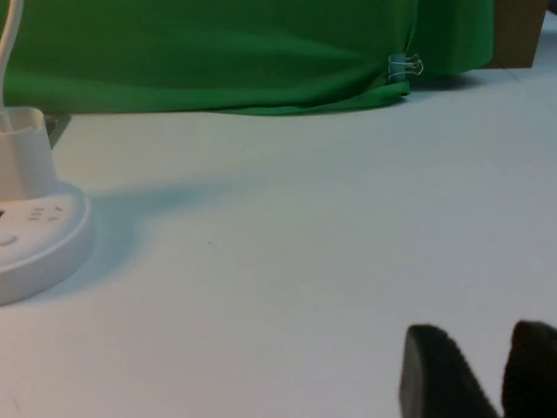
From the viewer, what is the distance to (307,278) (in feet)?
1.259

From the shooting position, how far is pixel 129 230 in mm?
439

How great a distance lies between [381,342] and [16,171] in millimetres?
287

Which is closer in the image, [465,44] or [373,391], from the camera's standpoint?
[373,391]

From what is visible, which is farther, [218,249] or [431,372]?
[218,249]

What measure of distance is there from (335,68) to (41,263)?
1.344 ft

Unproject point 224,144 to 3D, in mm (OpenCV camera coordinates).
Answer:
(-56, -67, 575)

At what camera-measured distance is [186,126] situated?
614mm

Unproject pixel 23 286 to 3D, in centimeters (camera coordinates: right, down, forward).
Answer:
(-16.9, 5.2, 36.3)

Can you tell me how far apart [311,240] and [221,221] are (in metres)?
0.078

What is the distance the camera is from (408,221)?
0.443 metres

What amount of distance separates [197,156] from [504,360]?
13.60 inches

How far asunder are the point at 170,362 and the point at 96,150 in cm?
31.5

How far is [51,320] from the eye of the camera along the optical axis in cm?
35.2

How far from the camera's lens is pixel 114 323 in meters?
0.349

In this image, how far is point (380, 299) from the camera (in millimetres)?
365

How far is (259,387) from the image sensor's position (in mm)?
303

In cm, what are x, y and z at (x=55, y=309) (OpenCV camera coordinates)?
(-14.7, 6.7, 36.0)

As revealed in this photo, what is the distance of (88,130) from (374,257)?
1.219 feet

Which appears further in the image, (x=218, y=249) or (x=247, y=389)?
(x=218, y=249)

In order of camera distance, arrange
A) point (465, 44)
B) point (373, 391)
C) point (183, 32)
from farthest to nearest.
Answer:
point (465, 44) > point (183, 32) > point (373, 391)

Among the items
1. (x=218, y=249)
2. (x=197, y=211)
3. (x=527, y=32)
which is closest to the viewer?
(x=218, y=249)

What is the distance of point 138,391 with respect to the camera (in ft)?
0.993
